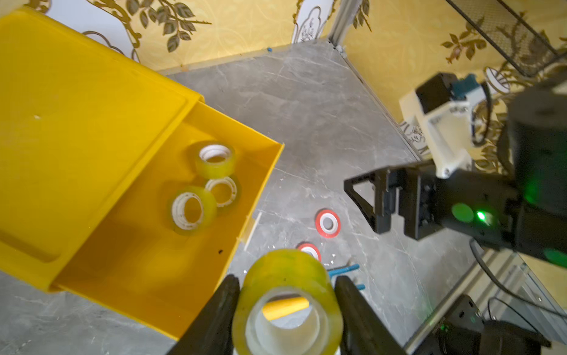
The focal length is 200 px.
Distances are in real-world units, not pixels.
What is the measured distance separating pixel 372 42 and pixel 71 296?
878mm

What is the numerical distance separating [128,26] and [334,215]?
56.0 cm

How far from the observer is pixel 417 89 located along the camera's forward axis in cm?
20.8

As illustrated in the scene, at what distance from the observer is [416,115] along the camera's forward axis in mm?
211

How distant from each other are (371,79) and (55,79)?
0.74 metres

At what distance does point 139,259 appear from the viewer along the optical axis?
0.21m

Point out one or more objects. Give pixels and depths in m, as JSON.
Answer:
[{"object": "open yellow drawer", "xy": [133, 262], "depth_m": 0.209}]

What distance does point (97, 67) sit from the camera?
204 millimetres

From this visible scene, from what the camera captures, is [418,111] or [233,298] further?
[418,111]

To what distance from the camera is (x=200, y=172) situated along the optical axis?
23.9 centimetres

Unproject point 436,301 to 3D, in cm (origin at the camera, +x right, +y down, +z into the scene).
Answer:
(31.8, 24.1, 42.9)

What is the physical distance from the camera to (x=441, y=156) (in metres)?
0.19

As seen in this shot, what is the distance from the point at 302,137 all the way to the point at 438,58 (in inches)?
15.32

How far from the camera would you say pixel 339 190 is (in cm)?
47.5

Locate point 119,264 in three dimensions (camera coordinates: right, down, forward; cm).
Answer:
(-16.3, 8.1, 20.5)

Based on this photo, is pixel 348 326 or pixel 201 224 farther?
pixel 201 224

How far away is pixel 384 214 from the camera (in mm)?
210

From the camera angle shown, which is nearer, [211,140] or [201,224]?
[201,224]
